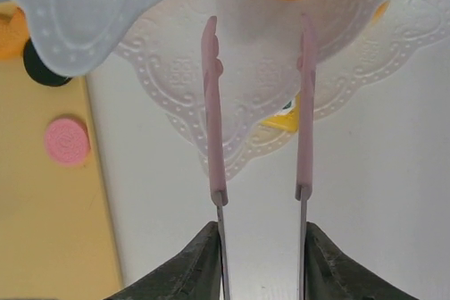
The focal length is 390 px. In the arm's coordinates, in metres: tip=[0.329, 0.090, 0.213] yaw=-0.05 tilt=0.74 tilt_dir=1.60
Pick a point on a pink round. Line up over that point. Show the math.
Pink round: at (67, 139)
Where the gripper would land: (279, 168)
Gap right in the picture ≈ -0.198 m
Gap up in the picture ≈ 0.025 m
Picture right, in the arm's axes = (cos(yaw), sin(yaw)) = (cos(-0.05), sin(-0.05)) = (0.999, -0.050)
Picture up, in the arm's axes = (-sin(yaw), cos(yaw)) = (0.050, 0.999)
Move = gap right × picture right + gap up × picture up = -0.198 × (0.999, -0.050) + 0.025 × (0.050, 0.999) = (-0.197, 0.035) m
New position = tip + move = (0.329, 0.090) + (-0.197, 0.035) = (0.132, 0.125) m
Distance to move = √((-0.197)² + 0.035²) = 0.200 m
Lined up already (within 0.02 m)? 0.200 ≥ 0.02, so no
